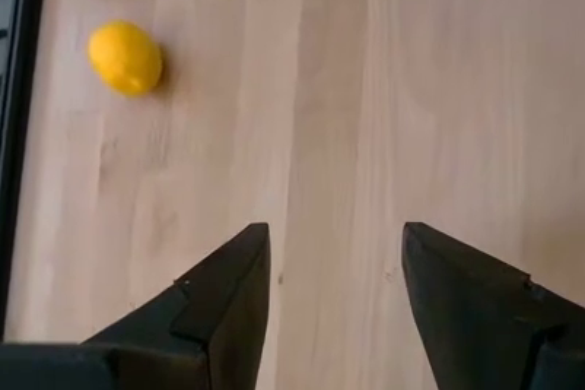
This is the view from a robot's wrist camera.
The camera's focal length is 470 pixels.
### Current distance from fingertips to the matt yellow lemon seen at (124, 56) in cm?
29.1

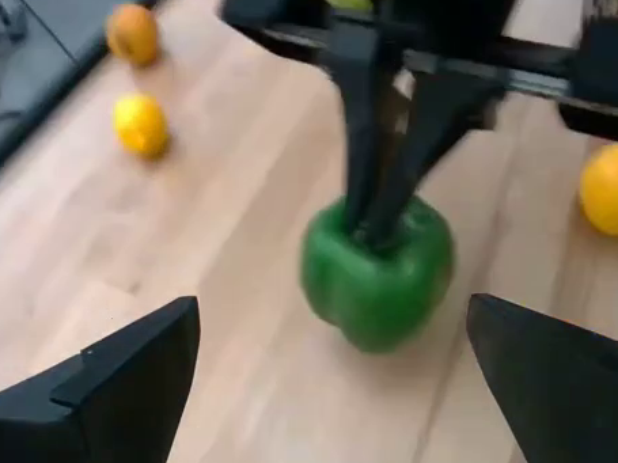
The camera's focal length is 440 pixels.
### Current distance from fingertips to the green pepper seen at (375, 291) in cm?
9.9

